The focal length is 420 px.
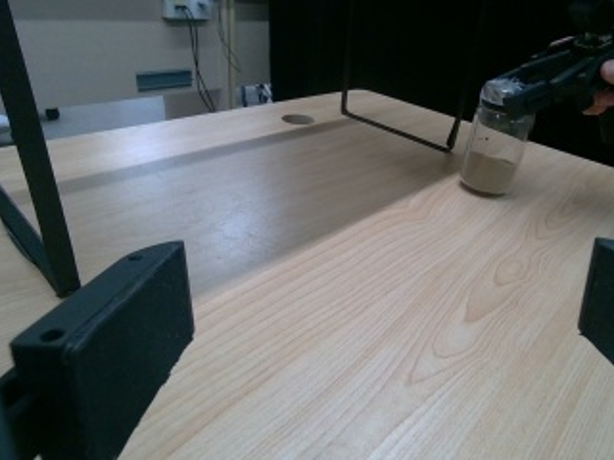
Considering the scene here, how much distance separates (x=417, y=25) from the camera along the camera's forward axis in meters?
1.130

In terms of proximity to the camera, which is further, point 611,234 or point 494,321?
point 611,234

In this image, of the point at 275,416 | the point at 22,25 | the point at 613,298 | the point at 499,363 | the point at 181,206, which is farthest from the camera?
the point at 22,25

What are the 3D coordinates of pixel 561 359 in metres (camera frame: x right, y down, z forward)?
(0.181, 0.093, 0.282)

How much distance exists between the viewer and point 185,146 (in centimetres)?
58.6

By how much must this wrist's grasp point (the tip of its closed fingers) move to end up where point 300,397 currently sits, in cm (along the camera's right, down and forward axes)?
(-2.3, 9.2, 13.7)

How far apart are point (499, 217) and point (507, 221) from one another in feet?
0.035

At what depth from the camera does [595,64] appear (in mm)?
450

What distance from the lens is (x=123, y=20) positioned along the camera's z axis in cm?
151.9

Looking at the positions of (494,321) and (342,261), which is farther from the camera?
(342,261)

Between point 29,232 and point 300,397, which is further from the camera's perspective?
point 29,232

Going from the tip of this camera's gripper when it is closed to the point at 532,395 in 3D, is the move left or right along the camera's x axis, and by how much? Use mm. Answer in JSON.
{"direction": "right", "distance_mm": 125}

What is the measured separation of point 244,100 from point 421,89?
1001mm

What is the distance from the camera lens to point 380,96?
937 mm

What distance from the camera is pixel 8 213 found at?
393 mm

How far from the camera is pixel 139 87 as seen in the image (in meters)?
1.673

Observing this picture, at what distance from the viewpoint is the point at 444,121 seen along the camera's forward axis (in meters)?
0.796

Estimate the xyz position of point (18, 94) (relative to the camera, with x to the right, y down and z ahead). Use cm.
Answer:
(-15.2, -7.2, 23.3)

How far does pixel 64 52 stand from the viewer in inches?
57.64

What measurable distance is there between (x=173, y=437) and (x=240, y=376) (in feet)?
0.164

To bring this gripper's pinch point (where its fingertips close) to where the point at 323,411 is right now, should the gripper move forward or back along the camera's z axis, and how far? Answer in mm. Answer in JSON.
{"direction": "forward", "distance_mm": 129}

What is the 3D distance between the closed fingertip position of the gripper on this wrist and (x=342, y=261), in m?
0.261

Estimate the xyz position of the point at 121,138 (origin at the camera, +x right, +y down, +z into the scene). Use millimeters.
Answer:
(-253, -125, 595)

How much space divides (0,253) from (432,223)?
39.4cm

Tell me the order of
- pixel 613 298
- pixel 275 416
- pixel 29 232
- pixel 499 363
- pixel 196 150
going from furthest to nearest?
pixel 196 150, pixel 29 232, pixel 499 363, pixel 275 416, pixel 613 298

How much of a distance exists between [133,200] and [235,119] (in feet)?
1.024

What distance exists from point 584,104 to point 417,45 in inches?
30.45
